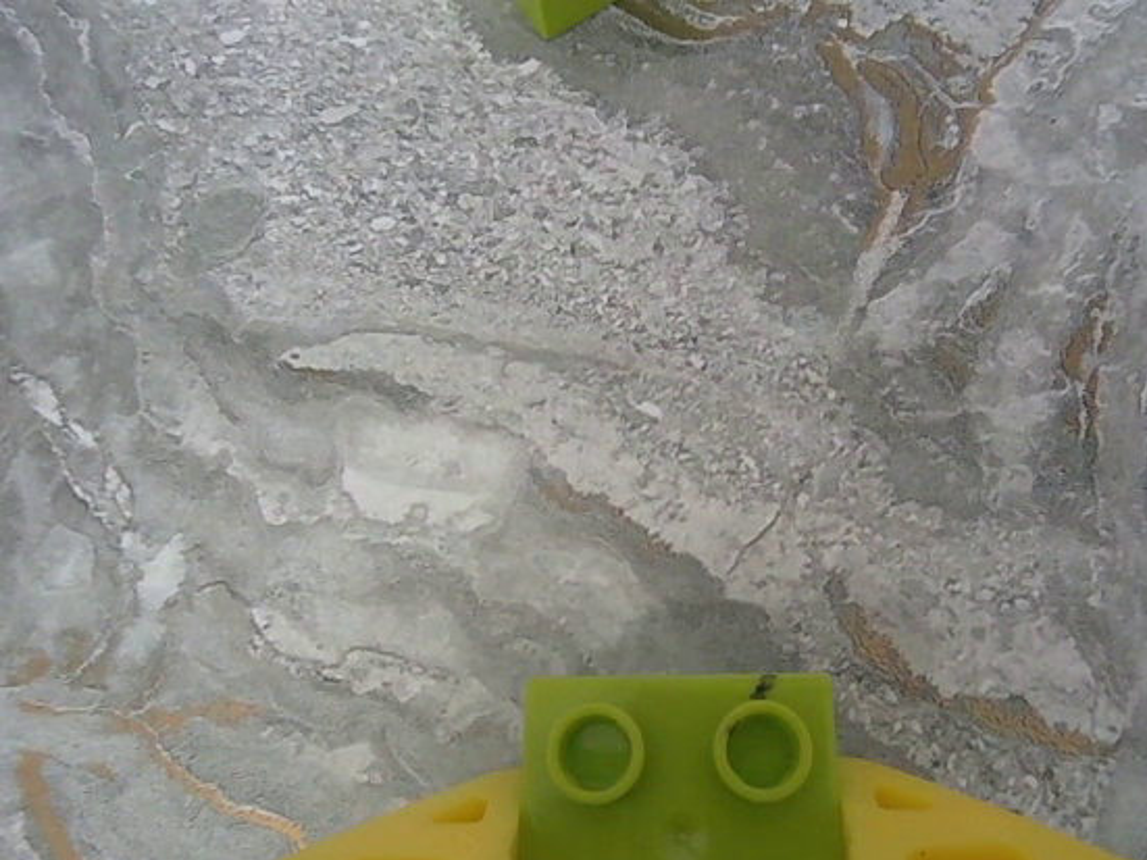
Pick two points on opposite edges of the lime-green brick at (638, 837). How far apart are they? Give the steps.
True size ≈ 3.0 cm
Edge pixels: (519, 837), (842, 837)
Size in pixels = 842 - 519 = 323 px
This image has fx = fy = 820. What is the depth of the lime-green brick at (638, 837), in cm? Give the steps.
Distance from the camera = focal length × true size / size in pixels = 820 × 3.0 / 323 = 7.6 cm
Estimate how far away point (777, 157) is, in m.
0.12
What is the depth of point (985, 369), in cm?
11.0
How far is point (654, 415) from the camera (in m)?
0.11
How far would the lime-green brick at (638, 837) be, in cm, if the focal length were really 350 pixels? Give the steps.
Distance from the camera = focal length × true size / size in pixels = 350 × 3.0 / 323 = 3.3 cm
